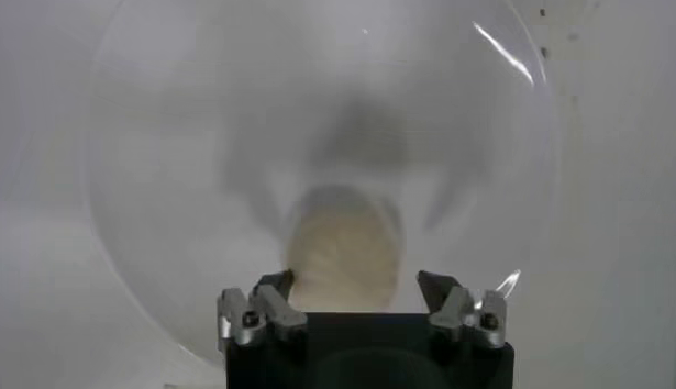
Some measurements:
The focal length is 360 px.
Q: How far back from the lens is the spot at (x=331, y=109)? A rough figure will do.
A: 0.25m
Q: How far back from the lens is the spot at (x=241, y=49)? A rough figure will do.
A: 0.24m
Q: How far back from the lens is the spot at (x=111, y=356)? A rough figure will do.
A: 0.25m
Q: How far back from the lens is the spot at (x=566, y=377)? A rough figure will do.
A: 0.30m
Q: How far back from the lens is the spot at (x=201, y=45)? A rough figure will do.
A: 0.23m
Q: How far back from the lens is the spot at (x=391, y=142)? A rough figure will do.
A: 0.26m
